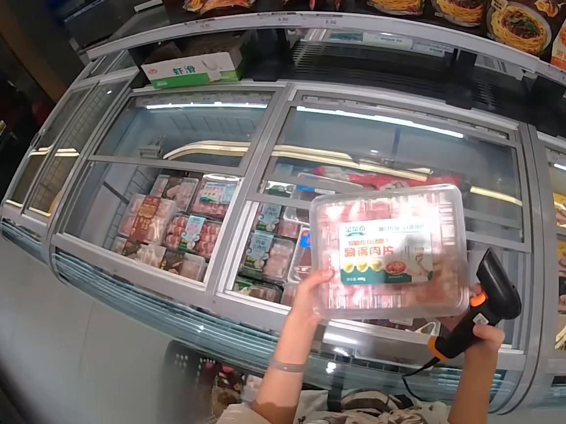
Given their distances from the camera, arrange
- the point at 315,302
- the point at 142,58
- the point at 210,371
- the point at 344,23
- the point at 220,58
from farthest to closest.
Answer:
the point at 210,371 → the point at 142,58 → the point at 220,58 → the point at 344,23 → the point at 315,302

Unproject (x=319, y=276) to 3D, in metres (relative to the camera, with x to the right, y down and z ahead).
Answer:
(0.048, 0.087, 0.401)

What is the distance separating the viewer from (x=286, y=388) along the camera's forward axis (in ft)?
1.306

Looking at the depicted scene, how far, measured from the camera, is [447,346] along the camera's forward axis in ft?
1.142

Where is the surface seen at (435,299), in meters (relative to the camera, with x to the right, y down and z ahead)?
(0.194, 0.112, 0.339)

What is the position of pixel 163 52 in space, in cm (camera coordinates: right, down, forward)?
(-46.4, -59.5, 94.8)

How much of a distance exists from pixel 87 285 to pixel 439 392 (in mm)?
1156

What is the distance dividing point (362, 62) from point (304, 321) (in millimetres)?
800

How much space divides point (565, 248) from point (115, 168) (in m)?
1.673

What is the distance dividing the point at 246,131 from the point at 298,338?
83.7 cm

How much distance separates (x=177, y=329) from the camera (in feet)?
2.726

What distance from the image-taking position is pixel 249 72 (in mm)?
917

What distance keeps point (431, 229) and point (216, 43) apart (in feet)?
3.288

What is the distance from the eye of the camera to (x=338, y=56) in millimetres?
887

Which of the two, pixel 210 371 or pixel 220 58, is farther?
pixel 210 371

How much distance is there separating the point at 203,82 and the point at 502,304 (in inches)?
40.43

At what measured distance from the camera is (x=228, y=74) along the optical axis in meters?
0.906

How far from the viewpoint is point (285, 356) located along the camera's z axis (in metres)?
0.414

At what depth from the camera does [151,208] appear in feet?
3.648

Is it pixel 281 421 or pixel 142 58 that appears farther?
pixel 142 58

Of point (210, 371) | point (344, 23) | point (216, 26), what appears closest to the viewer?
point (344, 23)

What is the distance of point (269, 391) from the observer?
39.4cm

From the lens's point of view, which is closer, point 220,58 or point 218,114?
point 220,58
